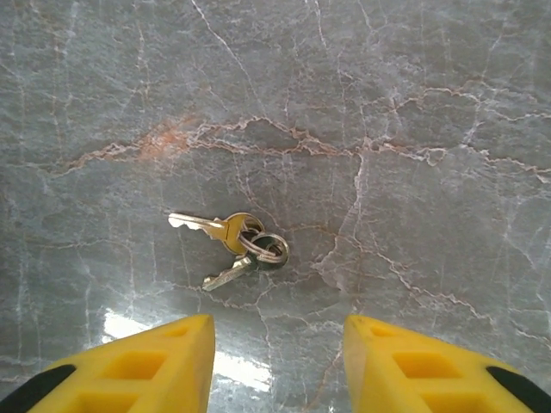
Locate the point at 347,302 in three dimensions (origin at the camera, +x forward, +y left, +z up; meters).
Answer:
(0.113, -0.023, -0.033)

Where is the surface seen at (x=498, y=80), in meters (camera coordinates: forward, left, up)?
(0.105, -0.069, 0.039)

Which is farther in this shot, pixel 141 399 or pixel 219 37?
pixel 219 37

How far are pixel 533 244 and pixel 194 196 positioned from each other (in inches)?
4.50

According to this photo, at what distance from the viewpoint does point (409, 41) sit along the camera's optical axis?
10.3 cm

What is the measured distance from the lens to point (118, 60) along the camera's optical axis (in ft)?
0.326

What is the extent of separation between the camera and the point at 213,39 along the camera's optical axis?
0.328ft

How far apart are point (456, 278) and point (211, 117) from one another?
97 millimetres

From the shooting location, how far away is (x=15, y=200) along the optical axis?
0.103 metres

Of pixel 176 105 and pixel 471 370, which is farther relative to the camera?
pixel 176 105

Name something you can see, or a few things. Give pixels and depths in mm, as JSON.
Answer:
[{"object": "bench", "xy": [430, 103], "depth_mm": 105}, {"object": "key", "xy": [211, 225], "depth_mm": 107}]

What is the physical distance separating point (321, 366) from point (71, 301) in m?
0.086

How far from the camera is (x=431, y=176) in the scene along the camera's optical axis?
4.27 inches

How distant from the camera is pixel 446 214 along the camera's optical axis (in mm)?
110

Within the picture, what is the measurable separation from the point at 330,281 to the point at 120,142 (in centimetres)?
8.0

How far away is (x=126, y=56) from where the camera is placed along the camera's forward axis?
0.099m

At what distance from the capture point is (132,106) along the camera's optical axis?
0.101 metres
